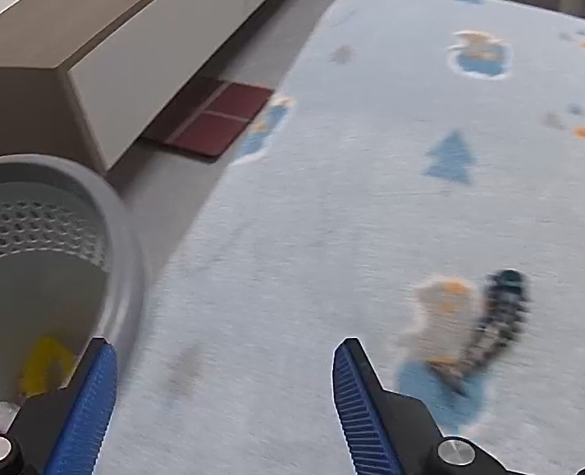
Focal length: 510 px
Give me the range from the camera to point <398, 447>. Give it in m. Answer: About 0.081 m.
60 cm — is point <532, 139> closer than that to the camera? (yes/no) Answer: Yes.
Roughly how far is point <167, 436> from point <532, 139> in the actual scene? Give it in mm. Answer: About 309 mm.
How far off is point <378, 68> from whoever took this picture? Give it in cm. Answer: About 40.1 cm.
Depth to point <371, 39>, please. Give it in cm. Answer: About 43.6 cm.
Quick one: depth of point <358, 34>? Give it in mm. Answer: About 443 mm.
